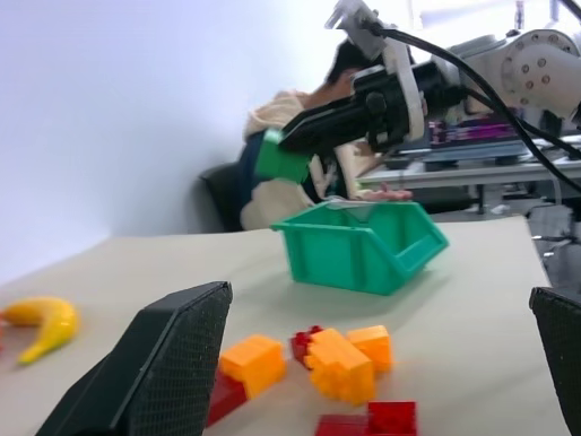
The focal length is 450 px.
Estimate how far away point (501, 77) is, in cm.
34.2
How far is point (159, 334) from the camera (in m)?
0.069
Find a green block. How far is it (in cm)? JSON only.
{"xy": [276, 163], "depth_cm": 36.6}
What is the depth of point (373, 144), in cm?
36.5
